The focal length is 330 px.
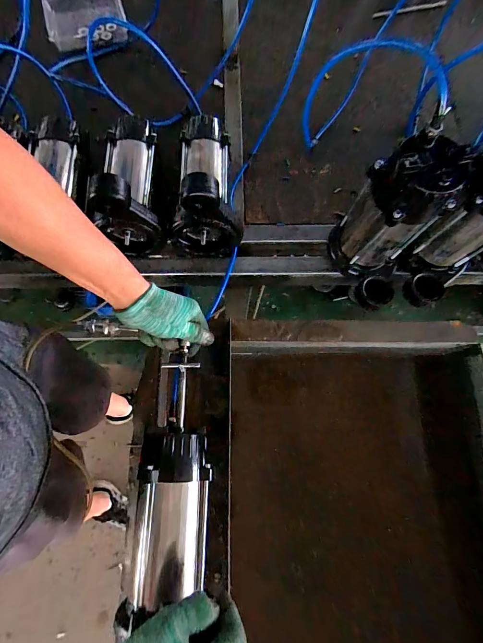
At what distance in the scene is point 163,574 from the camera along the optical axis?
386 mm

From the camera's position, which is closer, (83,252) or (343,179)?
(83,252)

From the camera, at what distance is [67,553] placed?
1.105 metres

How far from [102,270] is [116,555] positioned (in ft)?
3.853

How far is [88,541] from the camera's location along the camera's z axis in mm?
1116

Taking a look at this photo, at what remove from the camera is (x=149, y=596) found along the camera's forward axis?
0.372m

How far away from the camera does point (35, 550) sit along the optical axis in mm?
515

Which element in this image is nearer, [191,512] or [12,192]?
[12,192]

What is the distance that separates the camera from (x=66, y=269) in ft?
1.245

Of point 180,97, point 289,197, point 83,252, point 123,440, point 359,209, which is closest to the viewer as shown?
point 83,252

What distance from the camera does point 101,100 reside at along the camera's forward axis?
66.9cm

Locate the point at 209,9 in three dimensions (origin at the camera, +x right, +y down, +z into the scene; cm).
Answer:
(-7.6, -73.4, 76.3)

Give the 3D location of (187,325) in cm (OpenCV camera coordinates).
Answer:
(-7.5, 0.6, 45.3)

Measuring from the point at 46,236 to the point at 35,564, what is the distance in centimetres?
127.1

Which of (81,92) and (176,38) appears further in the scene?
(176,38)

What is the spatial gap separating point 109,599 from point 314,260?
4.167 ft

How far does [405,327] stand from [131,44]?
0.828 meters

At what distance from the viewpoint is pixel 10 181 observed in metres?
0.307

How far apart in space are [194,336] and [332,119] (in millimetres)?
558

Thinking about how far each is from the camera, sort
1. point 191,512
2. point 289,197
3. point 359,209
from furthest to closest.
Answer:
point 289,197 → point 359,209 → point 191,512

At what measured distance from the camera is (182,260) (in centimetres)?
58.5

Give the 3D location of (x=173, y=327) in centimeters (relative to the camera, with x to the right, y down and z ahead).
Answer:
(-9.2, 0.8, 43.7)

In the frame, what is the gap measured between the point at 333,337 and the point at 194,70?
0.805m
